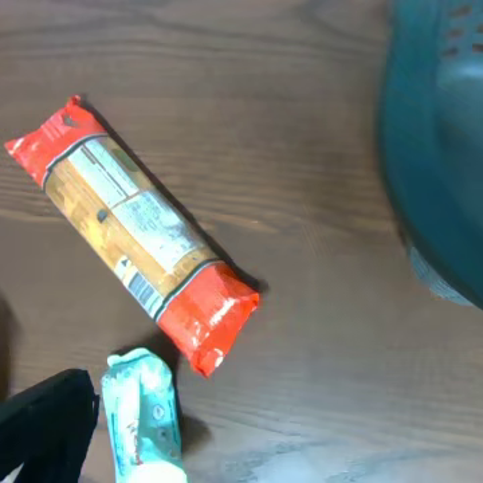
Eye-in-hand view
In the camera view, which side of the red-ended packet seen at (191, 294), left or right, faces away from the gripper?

left

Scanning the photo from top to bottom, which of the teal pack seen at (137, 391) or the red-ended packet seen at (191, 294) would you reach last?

the teal pack

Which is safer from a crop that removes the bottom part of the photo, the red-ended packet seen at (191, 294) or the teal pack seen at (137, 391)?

the red-ended packet

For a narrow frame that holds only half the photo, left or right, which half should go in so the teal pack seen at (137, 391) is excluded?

right

